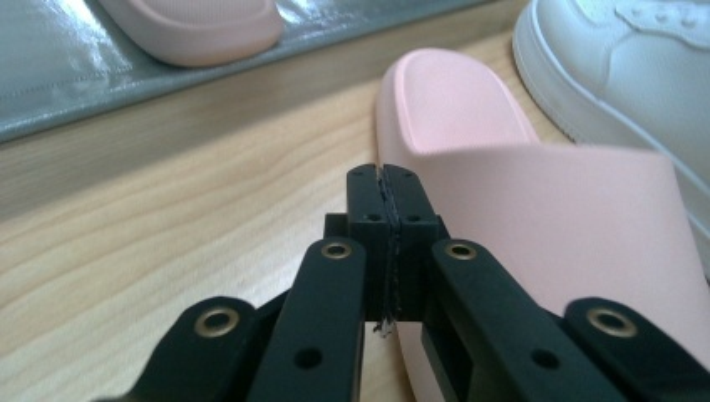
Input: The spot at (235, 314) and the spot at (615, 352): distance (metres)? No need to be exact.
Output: 0.06 metres or so.
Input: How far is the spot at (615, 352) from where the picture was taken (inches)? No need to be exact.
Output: The spot at (615, 352) sits about 2 inches away.
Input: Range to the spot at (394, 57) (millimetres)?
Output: The spot at (394, 57) sits about 271 millimetres away.
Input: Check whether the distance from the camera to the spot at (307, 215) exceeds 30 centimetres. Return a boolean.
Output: false
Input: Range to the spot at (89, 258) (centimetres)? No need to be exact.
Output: Approximately 15 centimetres.
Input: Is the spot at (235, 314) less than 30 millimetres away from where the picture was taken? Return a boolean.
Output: false
